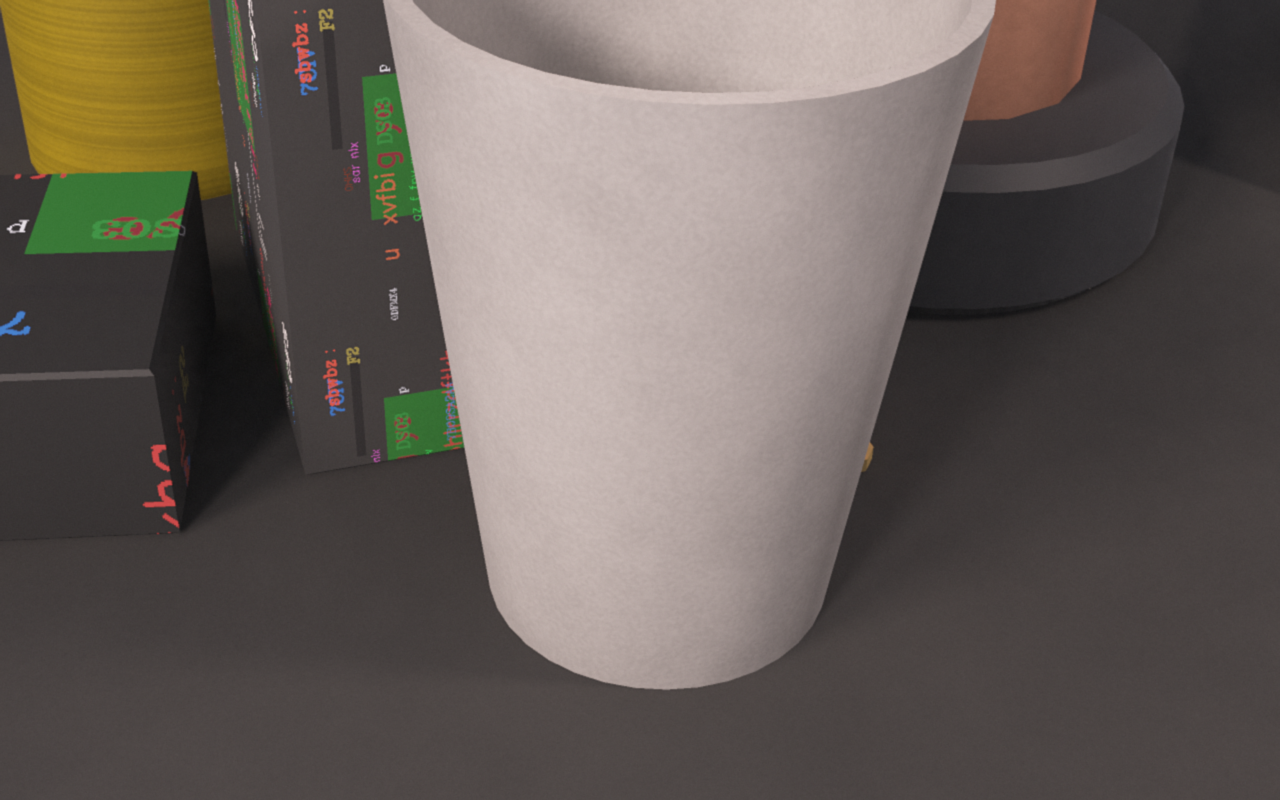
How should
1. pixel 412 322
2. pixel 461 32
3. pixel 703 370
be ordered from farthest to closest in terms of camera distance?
pixel 412 322
pixel 461 32
pixel 703 370

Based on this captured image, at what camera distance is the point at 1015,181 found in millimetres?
335

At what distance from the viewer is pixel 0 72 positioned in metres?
0.434

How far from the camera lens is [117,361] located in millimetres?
272

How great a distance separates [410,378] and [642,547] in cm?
7.4

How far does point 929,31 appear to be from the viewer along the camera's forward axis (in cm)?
24.1

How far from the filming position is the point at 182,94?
1.209ft

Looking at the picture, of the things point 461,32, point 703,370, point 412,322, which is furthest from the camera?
point 412,322

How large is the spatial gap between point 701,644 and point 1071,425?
104mm

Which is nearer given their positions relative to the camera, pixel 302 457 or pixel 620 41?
pixel 620 41

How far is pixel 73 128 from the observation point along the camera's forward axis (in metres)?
0.373

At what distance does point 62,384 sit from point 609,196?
11.2cm

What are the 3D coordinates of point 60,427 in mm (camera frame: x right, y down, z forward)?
(-93, 4, 275)

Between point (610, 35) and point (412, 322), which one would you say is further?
point (412, 322)

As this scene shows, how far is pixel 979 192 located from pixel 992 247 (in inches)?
0.52

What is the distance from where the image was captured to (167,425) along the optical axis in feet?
0.924

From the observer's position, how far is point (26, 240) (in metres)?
0.302

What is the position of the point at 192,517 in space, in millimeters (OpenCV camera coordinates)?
(-77, 20, 294)

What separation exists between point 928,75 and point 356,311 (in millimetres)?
120

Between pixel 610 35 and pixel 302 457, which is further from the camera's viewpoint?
pixel 302 457

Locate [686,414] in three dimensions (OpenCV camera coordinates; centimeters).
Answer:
(0.6, 0.2, 22.5)

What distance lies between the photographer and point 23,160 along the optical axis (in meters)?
0.396
